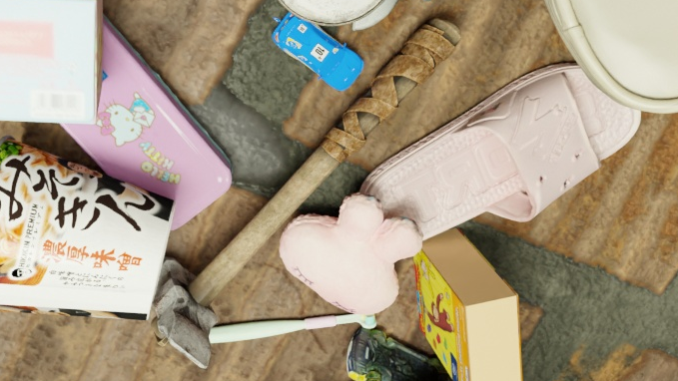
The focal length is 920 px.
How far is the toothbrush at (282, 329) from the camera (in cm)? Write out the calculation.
Edges: (208, 335), (376, 318)
True size across the view ~ 14.0 cm
Apparent size = sqrt((376 - 208)**2 + (335 - 318)**2) = 169 px
Distance = focal length * true size / apparent size = 920 * 14.0 / 169 = 76.2 cm
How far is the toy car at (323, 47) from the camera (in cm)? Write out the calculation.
Edges: (276, 19), (356, 78)
True size across the view ~ 7.2 cm
Apparent size = sqrt((356 - 276)**2 + (78 - 19)**2) = 99 px
Distance = focal length * true size / apparent size = 920 * 7.2 / 99 = 66.9 cm
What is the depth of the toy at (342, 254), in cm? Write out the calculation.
Edges: (286, 225), (398, 293)
True size across the view ~ 10.2 cm
Apparent size = sqrt((398 - 286)**2 + (293 - 225)**2) = 131 px
Distance = focal length * true size / apparent size = 920 * 10.2 / 131 = 71.6 cm
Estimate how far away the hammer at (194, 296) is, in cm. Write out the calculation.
Edges: (438, 17), (178, 349)
True size across the view ~ 31.4 cm
Apparent size = sqrt((438 - 178)**2 + (349 - 17)**2) = 422 px
Distance = focal length * true size / apparent size = 920 * 31.4 / 422 = 68.5 cm
